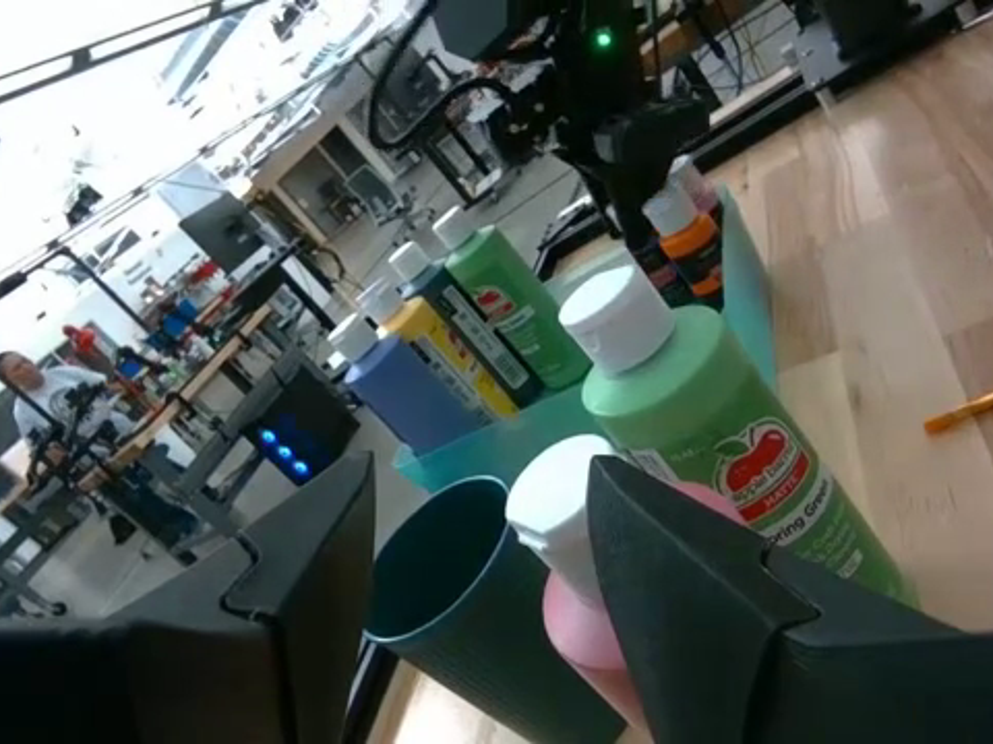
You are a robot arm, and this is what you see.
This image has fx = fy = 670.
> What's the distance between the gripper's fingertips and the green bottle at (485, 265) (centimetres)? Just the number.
40.3
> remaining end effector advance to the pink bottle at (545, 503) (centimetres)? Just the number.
1.9
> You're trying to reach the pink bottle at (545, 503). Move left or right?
right
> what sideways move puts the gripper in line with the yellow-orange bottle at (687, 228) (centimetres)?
right by 14.5
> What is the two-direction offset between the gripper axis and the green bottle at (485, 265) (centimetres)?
right by 2.7, then down by 3.5
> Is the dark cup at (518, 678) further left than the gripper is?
no
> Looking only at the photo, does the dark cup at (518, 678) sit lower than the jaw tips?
yes
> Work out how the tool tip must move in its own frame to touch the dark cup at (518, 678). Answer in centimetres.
right by 2.1, then down by 13.4, then forward by 9.8
